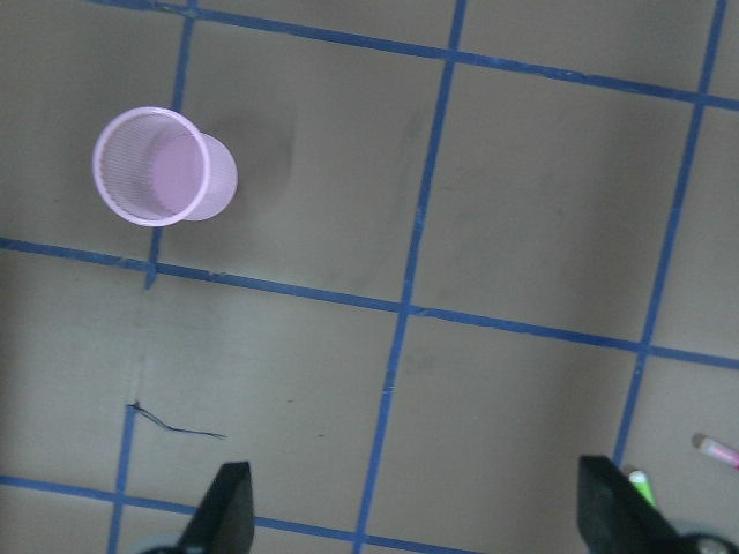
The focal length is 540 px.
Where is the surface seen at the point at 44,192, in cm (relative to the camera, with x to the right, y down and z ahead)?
(-31.3, -8.1, 51.2)

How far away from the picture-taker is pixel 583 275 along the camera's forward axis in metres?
0.517

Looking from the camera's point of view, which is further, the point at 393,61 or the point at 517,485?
the point at 517,485

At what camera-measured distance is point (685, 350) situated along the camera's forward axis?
0.525 meters

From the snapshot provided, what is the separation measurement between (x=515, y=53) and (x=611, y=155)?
131 millimetres

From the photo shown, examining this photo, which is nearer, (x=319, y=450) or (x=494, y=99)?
(x=494, y=99)

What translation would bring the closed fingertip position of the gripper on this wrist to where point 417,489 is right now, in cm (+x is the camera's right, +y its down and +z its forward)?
(3.4, 15.7, 38.2)

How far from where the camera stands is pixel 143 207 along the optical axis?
0.456 m

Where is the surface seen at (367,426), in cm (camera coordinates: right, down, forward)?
(-0.4, 14.9, 53.5)

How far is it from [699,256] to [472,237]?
21.9 centimetres

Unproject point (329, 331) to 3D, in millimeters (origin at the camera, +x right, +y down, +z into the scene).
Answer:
(-41, 54, 525)

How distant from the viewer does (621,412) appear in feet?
1.746

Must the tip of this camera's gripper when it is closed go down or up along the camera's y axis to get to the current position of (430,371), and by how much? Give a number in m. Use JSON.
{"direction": "down", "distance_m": 0.035}

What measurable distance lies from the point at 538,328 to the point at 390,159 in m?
0.217

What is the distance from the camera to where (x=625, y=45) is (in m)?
0.494

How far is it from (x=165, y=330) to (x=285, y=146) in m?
0.214

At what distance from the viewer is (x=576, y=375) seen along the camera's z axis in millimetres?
528

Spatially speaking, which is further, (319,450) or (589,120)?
(319,450)

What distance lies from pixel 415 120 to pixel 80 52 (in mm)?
318

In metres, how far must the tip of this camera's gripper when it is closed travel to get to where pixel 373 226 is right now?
0.369

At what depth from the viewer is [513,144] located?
504 millimetres

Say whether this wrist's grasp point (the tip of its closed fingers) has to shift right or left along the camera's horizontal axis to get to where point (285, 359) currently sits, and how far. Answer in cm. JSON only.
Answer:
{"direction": "left", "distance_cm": 9.6}

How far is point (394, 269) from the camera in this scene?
0.518m

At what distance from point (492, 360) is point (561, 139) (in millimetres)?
221

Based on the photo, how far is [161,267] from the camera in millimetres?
519
